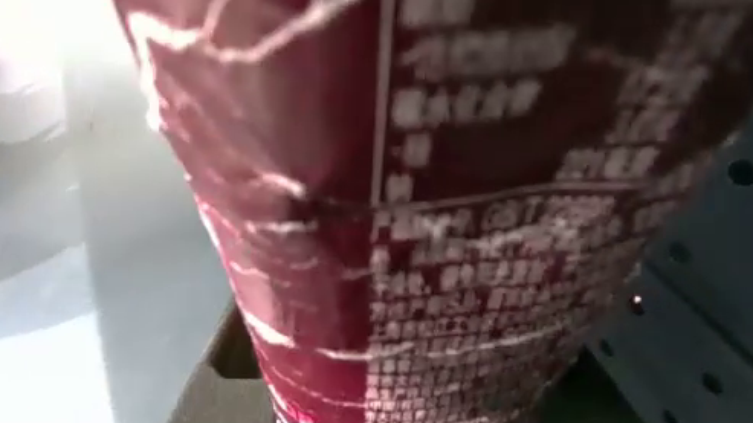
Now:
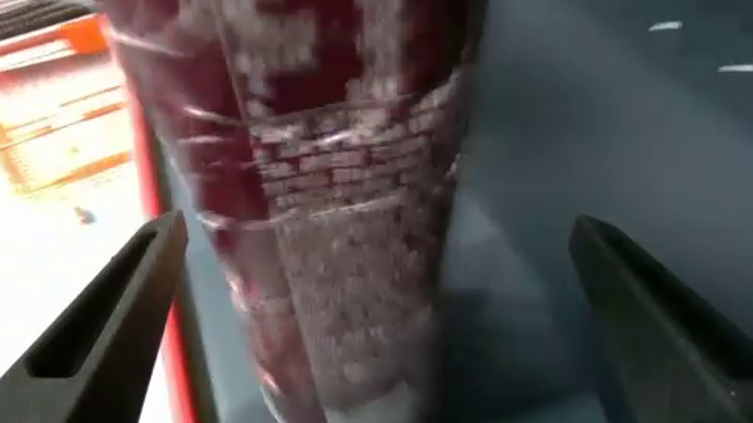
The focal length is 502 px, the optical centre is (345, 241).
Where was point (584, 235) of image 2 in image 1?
on the gripper
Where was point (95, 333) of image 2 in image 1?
on the gripper
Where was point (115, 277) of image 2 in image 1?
on the gripper
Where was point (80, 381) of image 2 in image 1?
on the gripper
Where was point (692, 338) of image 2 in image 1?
on the gripper
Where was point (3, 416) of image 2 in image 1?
on the gripper
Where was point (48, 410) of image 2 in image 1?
on the gripper
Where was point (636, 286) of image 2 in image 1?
on the gripper
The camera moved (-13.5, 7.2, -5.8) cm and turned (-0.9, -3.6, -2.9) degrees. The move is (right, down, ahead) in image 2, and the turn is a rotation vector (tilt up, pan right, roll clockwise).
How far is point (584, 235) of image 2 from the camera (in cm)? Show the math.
In image 1: it moves with the camera, so can't triangulate
Depth ~ 11.6 cm
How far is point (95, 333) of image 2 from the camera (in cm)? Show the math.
In image 1: it moves with the camera, so can't triangulate
Depth ~ 8.8 cm
